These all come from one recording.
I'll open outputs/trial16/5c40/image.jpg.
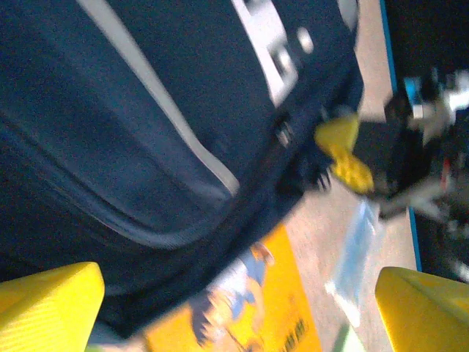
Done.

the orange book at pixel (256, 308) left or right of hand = Right.
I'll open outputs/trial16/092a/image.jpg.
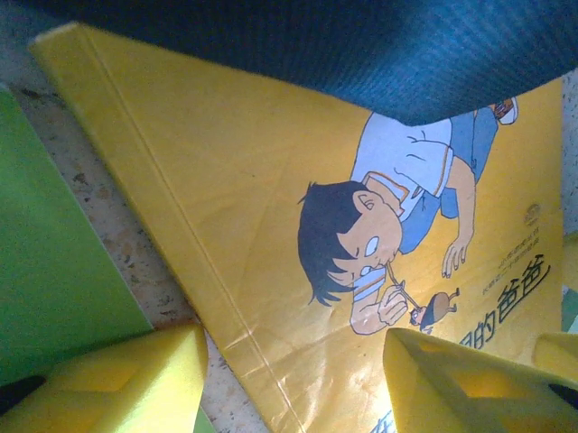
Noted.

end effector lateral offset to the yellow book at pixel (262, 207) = 0.8 cm left.
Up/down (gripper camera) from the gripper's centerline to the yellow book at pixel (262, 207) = Up.
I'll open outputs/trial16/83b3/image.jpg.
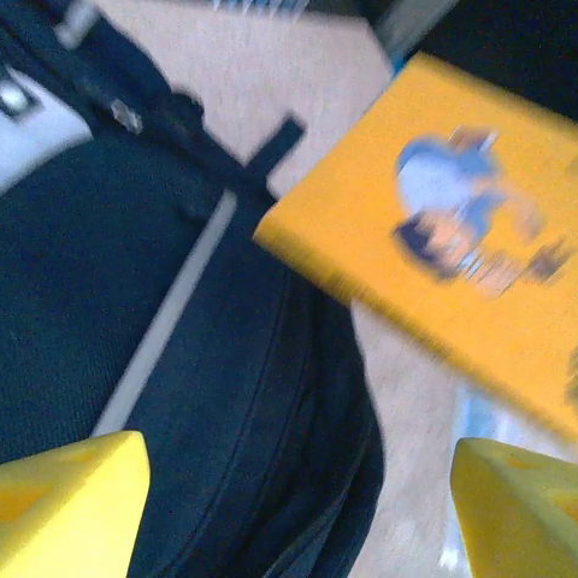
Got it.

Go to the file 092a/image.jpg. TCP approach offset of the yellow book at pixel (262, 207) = 0.9 cm.
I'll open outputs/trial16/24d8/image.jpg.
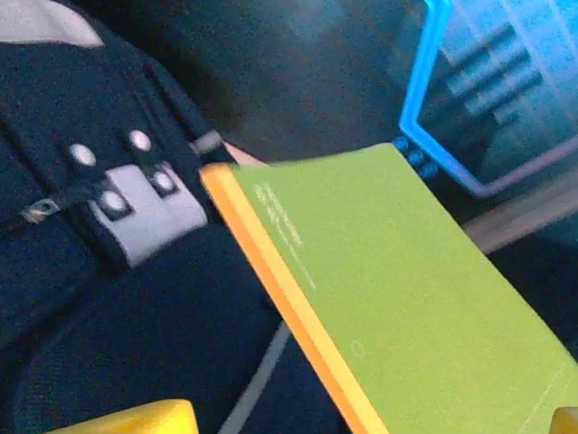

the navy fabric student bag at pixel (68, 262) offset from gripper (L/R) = 16.2 cm left.
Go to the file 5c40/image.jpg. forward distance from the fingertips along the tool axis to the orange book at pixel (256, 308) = 9.3 cm.
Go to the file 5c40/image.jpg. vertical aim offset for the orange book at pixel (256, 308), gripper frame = 13.2 cm down.
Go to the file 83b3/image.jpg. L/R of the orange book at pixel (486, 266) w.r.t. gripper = Right.
